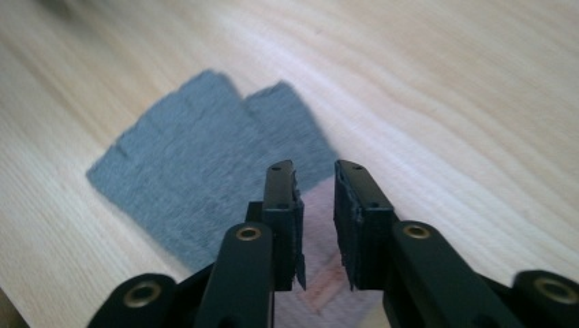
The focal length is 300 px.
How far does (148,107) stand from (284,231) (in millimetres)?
149

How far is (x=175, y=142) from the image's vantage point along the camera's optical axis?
0.555ft

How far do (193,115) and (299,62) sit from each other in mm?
76

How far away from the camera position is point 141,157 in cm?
16.7

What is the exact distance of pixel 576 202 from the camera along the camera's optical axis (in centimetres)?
16.7

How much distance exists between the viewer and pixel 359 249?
0.244 ft

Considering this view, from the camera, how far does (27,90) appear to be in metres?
0.187

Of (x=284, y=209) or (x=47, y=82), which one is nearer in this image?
(x=284, y=209)

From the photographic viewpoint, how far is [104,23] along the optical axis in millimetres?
202

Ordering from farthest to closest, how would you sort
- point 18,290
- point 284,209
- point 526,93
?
point 526,93 > point 18,290 > point 284,209

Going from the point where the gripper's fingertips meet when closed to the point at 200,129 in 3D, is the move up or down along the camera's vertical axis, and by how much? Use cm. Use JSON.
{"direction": "up", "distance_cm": 2.7}

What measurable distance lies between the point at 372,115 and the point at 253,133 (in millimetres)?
73

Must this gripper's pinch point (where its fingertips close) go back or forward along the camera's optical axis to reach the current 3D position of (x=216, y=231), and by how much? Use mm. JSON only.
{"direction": "forward", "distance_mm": 45}

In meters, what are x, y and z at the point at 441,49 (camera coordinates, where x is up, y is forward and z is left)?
(0.076, 0.196, -0.102)

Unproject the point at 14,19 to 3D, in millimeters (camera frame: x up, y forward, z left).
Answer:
(99, 204, 189)

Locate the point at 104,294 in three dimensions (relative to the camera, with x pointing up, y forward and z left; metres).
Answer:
(-0.067, 0.152, 0.095)

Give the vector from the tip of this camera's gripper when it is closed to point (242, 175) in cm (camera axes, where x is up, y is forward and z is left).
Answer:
(0.0, 5.4, 3.5)

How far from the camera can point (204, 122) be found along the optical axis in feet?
0.568

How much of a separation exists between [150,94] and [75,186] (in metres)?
0.069

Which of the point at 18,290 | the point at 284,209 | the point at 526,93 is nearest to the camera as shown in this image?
the point at 284,209

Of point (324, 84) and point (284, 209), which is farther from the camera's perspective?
point (324, 84)

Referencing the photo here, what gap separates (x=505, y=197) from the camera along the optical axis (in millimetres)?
168

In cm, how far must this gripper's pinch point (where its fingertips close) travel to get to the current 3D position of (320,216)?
5.4

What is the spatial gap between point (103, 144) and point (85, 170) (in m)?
0.018

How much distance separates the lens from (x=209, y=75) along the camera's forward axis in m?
0.186

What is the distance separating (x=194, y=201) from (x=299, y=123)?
75 mm

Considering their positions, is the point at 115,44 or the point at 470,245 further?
the point at 115,44
